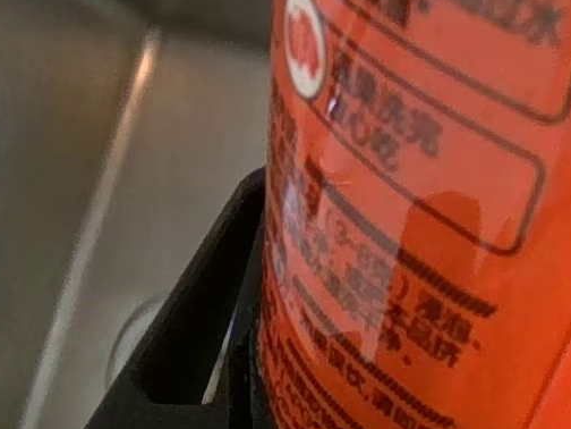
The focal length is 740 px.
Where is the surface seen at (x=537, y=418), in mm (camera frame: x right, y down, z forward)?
(20, 16, 56)

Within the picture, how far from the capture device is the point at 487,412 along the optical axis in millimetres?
58

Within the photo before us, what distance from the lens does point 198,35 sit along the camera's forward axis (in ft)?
1.83

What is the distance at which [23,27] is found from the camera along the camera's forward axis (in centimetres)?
48.3

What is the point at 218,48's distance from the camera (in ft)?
1.86

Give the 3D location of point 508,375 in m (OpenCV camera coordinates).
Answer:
(0.017, 0.012, 0.055)

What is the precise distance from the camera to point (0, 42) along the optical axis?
47.2 cm

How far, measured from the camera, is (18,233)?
0.53 metres

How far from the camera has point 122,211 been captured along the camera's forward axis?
0.58m

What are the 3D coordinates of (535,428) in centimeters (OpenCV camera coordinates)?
(2.0, 1.7, 5.7)

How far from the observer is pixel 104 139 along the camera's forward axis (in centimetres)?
57.3

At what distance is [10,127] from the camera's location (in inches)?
19.58
